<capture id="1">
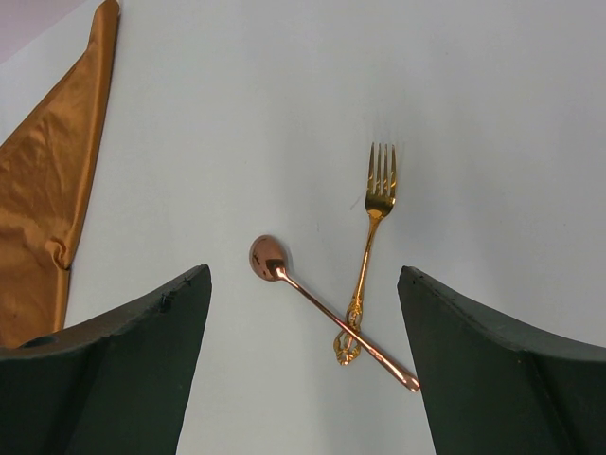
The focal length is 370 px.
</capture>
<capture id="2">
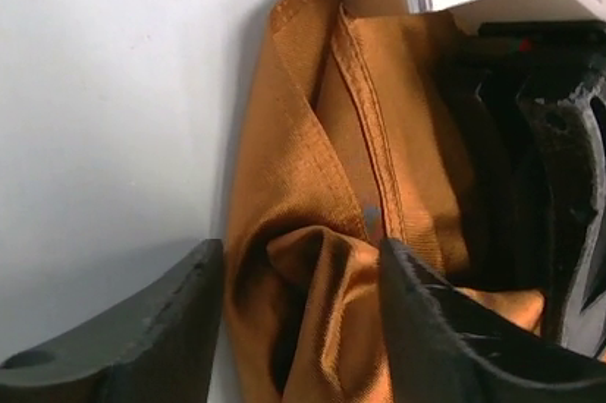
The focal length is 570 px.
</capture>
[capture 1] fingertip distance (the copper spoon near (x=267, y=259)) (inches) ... 9.2
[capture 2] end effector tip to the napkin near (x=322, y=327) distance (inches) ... 0.9
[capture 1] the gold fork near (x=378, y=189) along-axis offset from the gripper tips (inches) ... 6.2
